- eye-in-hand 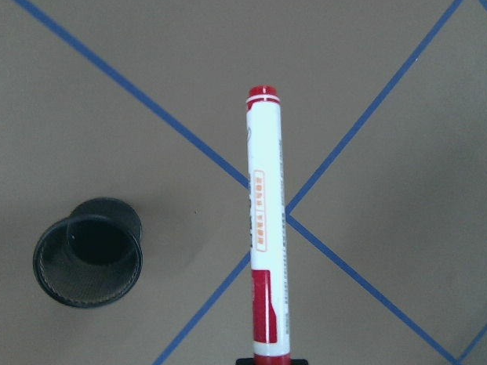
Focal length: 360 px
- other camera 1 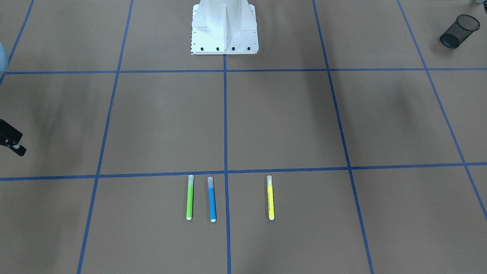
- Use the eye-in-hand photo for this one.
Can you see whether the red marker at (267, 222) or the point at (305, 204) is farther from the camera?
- the point at (305, 204)
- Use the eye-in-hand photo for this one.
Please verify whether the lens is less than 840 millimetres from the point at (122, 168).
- yes
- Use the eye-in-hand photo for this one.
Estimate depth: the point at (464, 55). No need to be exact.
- 488 millimetres
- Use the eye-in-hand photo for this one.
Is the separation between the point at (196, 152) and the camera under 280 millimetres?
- no
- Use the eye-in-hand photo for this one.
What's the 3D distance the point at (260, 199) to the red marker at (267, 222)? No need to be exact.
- 9 millimetres
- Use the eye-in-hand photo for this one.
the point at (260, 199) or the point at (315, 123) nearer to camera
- the point at (260, 199)
